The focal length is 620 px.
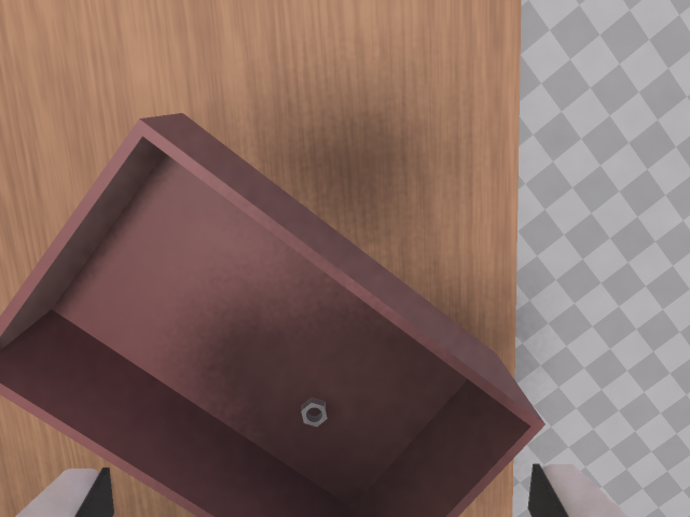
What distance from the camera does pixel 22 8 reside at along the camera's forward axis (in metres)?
0.21

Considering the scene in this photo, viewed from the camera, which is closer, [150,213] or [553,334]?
[150,213]

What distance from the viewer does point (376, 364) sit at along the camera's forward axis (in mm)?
249

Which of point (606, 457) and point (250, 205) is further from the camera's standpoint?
point (606, 457)

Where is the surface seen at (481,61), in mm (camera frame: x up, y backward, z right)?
(71, -224, 49)

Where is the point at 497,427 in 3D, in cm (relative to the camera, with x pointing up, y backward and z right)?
(-5.8, -21.4, 5.3)

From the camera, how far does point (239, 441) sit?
250 mm

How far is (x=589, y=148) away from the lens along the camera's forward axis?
9.30 inches

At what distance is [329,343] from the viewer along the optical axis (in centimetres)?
24.6

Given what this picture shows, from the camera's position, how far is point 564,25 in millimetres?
224

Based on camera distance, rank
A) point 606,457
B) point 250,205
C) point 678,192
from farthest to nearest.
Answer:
point 606,457 > point 678,192 > point 250,205

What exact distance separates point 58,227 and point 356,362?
0.12m

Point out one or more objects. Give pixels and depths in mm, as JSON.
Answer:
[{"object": "bin", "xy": [243, 343], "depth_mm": 245}, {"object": "nut", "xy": [314, 419], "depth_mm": 251}]

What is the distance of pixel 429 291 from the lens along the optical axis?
0.25 metres

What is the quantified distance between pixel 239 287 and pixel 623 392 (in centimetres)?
16.8

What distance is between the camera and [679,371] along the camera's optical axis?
0.26m

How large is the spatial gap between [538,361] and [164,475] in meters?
0.15

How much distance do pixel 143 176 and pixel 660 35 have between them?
0.637 feet
